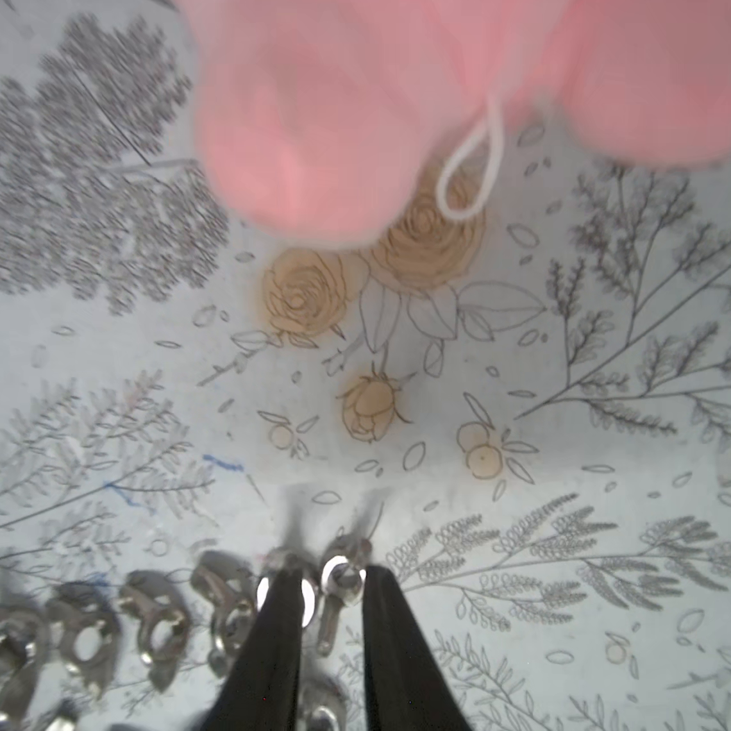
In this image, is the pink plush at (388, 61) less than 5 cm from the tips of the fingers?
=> no
